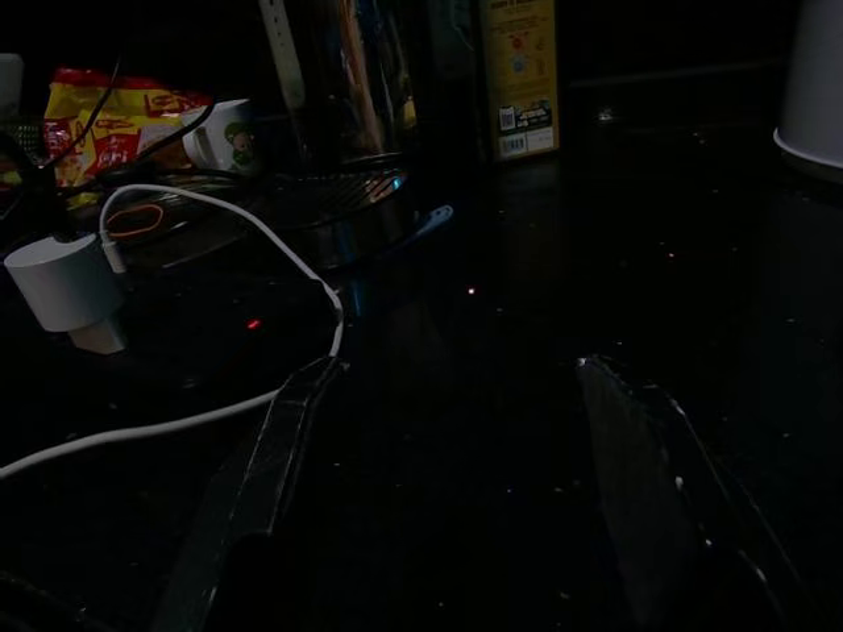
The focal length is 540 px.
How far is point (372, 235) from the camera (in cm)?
37.2
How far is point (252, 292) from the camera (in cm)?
28.0
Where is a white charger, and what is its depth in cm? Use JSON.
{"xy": [63, 291], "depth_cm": 22.9}
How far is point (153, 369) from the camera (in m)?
0.226
